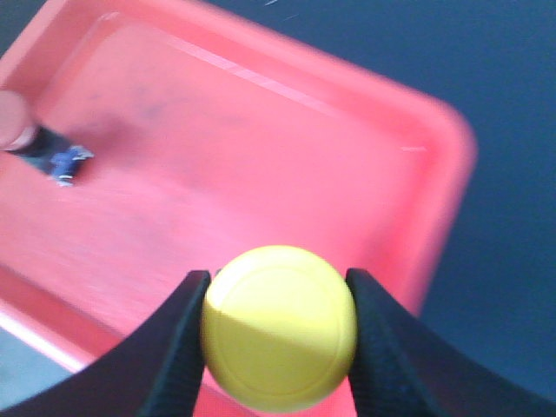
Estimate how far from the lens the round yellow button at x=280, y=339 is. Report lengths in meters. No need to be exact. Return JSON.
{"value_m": 0.11}

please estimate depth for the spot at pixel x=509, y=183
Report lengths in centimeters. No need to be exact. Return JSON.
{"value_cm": 32}

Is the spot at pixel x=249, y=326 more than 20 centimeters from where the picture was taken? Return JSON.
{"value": false}

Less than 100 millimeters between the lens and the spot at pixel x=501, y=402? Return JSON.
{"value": true}

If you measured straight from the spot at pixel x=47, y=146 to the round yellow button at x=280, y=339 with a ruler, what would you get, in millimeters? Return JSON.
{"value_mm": 243}

